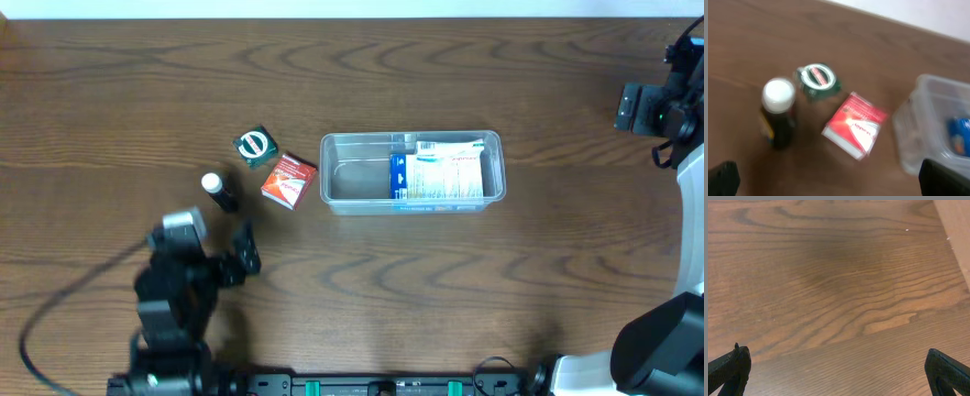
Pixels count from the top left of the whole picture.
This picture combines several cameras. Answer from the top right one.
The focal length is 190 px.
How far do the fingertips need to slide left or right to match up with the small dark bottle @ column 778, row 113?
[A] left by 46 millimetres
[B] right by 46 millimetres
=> [A] left by 46 millimetres
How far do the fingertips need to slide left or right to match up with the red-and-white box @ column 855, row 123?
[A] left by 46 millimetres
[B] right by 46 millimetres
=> [B] right by 46 millimetres
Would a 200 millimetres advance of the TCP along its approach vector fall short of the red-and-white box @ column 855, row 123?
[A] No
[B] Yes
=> [A] No
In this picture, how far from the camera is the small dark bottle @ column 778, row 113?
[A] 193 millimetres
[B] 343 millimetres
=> [A] 193 millimetres
